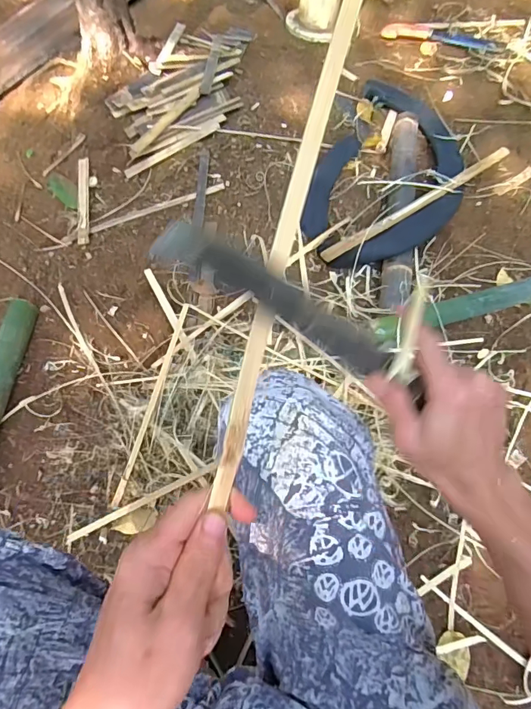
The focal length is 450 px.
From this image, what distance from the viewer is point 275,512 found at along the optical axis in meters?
0.378

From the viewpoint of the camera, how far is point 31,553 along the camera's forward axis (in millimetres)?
429

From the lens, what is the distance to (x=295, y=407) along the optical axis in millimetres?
381

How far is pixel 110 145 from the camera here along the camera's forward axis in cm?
109.6

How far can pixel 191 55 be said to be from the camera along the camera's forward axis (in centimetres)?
117.0

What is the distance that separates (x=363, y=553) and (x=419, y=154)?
112.9 centimetres

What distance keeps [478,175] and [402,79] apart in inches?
18.81

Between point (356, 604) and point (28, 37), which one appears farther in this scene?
point (28, 37)

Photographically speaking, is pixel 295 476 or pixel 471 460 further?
pixel 295 476

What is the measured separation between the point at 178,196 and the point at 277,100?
1.412 feet

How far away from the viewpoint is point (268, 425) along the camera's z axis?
0.374 m

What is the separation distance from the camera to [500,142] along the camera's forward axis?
1.215 m

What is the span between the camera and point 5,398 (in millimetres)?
849

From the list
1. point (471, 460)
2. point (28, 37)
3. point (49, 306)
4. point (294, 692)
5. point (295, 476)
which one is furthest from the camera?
point (28, 37)

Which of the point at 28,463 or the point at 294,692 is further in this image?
the point at 28,463

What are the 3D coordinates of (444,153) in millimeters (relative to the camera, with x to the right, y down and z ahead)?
(466, -522, 1168)

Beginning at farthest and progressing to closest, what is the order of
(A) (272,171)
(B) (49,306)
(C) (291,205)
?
(A) (272,171) → (B) (49,306) → (C) (291,205)

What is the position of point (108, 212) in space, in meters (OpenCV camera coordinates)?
(-0.367, -0.331, 1.049)

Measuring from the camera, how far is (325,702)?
0.405 metres

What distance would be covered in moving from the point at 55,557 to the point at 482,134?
4.511 feet

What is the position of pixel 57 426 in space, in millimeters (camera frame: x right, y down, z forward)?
(-397, 137, 859)

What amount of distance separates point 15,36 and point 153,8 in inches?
17.18

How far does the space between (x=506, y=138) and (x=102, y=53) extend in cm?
106.4
